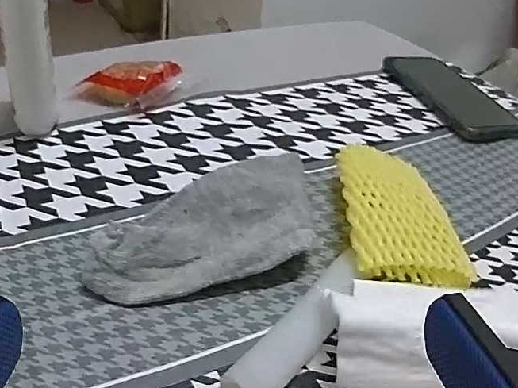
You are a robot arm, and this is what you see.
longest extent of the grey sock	124 mm
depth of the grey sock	263 mm
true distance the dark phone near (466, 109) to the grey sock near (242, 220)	268 mm
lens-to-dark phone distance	407 mm
